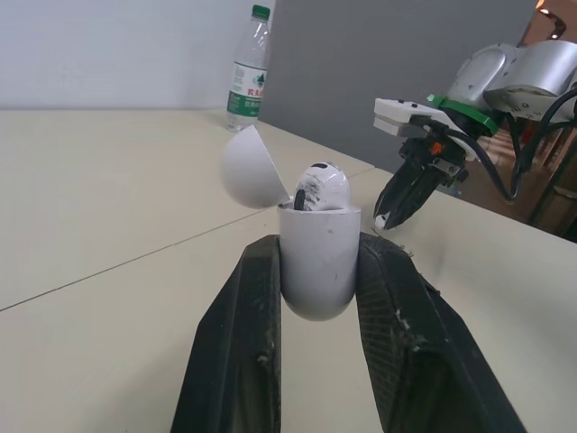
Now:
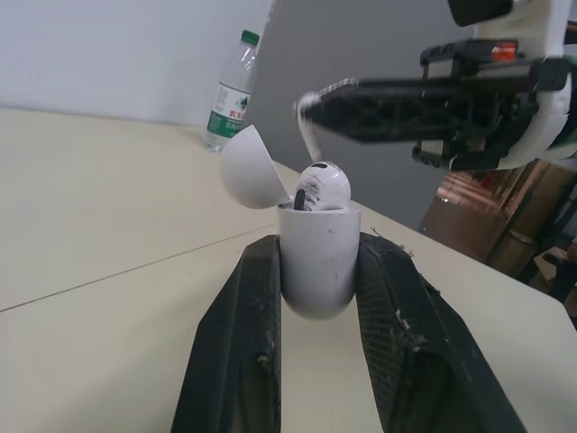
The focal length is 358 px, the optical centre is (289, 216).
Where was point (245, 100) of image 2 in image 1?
[262, 77]
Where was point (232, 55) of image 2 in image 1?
[244, 32]
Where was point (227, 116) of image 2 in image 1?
[245, 95]
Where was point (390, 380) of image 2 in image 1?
on the gripper
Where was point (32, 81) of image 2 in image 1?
[59, 81]
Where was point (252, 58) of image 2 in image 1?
[265, 33]
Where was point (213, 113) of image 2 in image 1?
[231, 93]
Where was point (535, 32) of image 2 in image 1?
out of view
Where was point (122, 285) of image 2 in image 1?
[155, 264]
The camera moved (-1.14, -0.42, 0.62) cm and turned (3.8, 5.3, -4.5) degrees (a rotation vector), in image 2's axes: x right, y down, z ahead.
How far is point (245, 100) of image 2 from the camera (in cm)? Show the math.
In image 1: (262, 77)
Lens distortion: small
With the camera's turn undone = (262, 77) rotated by (-3.8, -5.3, 4.5) degrees = (239, 100)
Parallax in x = 239 - 245 = -6 px, too small to triangulate
Depth ~ 63.2 cm
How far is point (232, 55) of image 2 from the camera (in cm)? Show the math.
In image 1: (244, 32)
Lens distortion: small
With the camera's turn undone = (244, 32) rotated by (-3.8, -5.3, 4.5) degrees = (225, 55)
Parallax in x = 225 - 232 = -7 px, too small to triangulate
Depth ~ 61.1 cm
